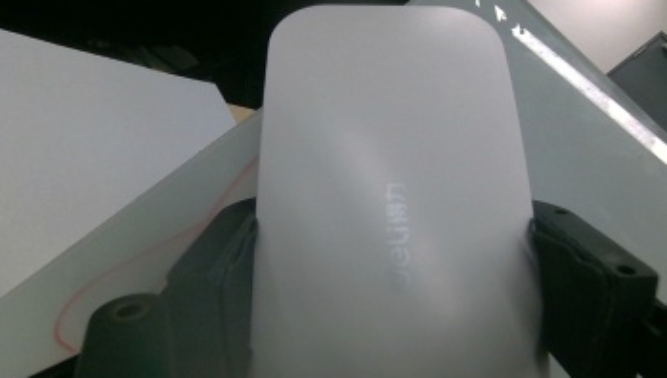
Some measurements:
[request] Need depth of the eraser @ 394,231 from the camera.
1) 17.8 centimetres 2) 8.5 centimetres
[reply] 2
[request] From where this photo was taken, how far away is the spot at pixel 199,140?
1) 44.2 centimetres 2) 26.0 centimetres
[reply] 1
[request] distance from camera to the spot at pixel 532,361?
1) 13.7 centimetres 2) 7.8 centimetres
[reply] 2
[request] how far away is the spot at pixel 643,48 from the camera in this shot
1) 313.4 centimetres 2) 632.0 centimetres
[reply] 1
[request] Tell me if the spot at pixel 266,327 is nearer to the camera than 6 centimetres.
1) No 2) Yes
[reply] 1
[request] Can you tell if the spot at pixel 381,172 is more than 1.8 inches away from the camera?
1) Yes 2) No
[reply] 1
